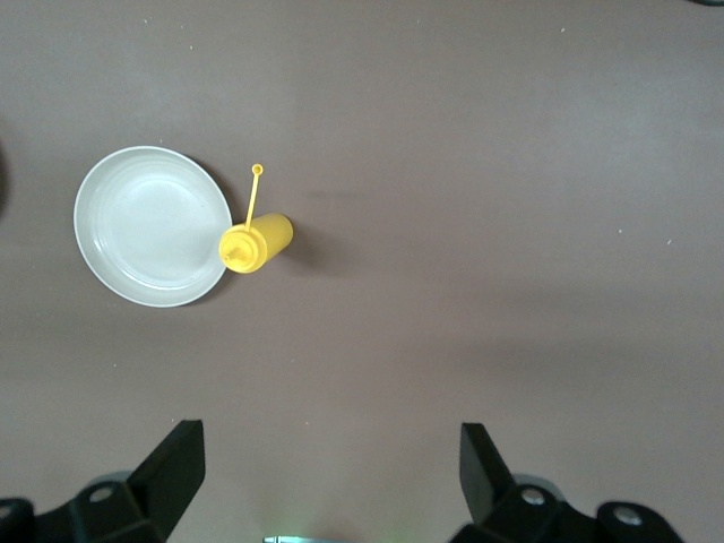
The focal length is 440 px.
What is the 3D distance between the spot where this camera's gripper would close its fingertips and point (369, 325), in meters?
0.417

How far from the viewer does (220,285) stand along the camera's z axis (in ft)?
1.889

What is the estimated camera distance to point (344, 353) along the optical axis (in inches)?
23.24

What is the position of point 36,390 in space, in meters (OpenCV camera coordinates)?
(-0.468, 0.168, 0.619)

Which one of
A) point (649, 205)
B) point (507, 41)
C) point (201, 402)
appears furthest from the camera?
point (201, 402)

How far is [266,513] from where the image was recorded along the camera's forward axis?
653 mm

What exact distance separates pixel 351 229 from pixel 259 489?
0.410 m

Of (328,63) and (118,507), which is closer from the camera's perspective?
(118,507)

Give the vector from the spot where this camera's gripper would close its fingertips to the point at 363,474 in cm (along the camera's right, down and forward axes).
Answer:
(0.9, 23.2, 46.9)

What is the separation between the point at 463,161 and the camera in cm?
53.2

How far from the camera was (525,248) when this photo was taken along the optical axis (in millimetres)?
553

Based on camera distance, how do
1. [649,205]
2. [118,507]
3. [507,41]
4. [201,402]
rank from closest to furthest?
[118,507], [507,41], [649,205], [201,402]

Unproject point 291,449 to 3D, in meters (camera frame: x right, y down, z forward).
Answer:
(-0.105, 0.253, 0.627)

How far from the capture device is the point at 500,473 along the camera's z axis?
11.6 centimetres

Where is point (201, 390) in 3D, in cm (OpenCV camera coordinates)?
(-22.8, 16.5, 61.1)

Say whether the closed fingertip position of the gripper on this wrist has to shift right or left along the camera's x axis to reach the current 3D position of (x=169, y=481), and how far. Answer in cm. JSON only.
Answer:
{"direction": "left", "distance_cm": 4.5}

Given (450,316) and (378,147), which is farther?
(450,316)

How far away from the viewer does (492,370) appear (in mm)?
590

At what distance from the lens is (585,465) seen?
61.9 centimetres

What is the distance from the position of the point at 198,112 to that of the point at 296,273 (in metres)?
0.229

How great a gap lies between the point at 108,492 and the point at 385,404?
1.716 feet

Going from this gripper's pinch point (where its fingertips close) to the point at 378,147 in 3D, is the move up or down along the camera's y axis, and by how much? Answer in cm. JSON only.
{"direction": "up", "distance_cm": 21.2}

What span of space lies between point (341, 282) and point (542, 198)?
0.272 m

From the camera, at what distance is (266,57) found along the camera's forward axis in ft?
1.681

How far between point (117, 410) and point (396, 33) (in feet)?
2.054

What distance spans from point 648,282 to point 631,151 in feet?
0.553
